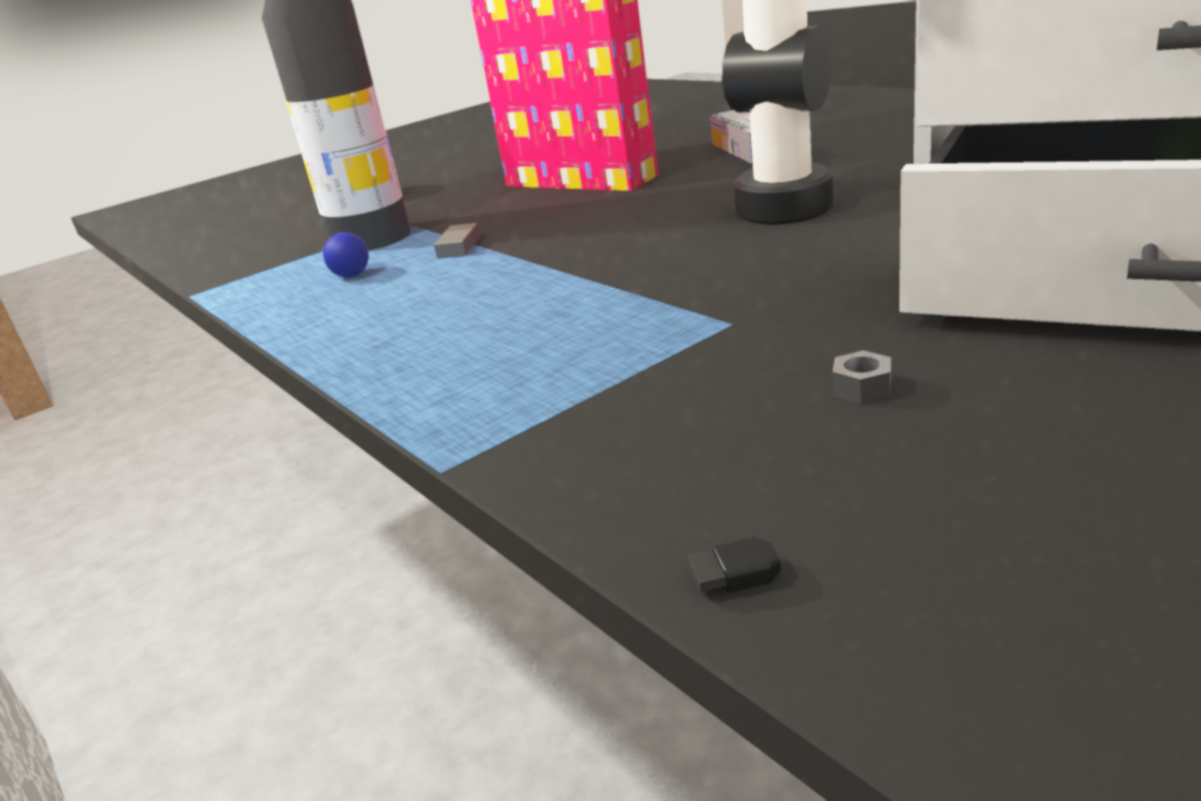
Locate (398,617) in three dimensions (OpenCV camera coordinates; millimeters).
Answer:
(-379, 407, 1683)

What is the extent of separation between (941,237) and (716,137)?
0.602 m

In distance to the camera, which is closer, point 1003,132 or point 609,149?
point 1003,132

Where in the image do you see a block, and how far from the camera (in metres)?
[457,240], 0.875 metres

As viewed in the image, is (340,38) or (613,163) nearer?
(340,38)

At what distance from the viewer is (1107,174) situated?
1.634 feet

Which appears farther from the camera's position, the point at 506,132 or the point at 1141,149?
the point at 506,132

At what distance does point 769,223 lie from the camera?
0.828 m

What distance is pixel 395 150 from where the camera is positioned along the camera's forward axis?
1403mm

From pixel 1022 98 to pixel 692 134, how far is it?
0.694 meters

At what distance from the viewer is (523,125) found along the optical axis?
104.0 cm

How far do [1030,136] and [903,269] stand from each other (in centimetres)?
19.1

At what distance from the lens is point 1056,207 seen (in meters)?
0.519

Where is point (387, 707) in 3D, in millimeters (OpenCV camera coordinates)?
(-353, 508, 1486)

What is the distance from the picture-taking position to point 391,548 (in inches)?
74.11

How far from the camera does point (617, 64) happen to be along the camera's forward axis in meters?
0.940

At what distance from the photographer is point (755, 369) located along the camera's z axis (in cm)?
58.1

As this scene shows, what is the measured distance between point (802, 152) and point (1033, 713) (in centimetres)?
59.8
